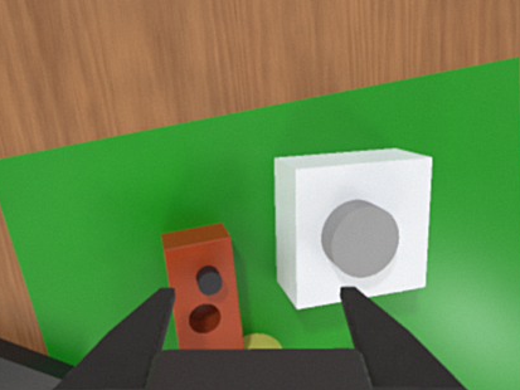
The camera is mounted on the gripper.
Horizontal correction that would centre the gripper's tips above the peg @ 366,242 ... 6 cm
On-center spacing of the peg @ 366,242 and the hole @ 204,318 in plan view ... 8 cm
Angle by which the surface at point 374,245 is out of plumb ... 90 deg
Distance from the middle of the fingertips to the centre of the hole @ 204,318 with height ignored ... 3 cm
